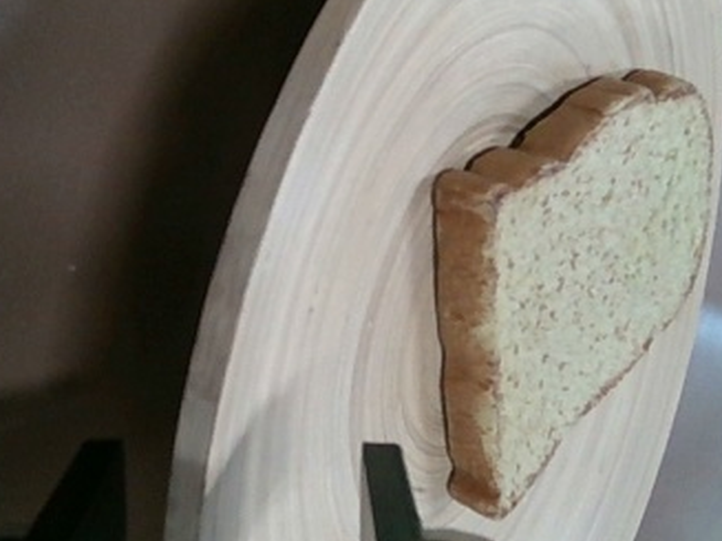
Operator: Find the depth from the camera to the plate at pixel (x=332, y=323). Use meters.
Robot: 0.198 m
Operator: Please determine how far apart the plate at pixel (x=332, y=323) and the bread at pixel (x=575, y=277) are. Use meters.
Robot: 0.111 m
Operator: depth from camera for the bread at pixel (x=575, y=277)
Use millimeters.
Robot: 280 mm
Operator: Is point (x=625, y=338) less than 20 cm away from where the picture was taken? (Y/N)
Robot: N
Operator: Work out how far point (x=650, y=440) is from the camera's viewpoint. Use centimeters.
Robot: 37.9 cm
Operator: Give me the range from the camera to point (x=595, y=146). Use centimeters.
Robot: 26.6 cm
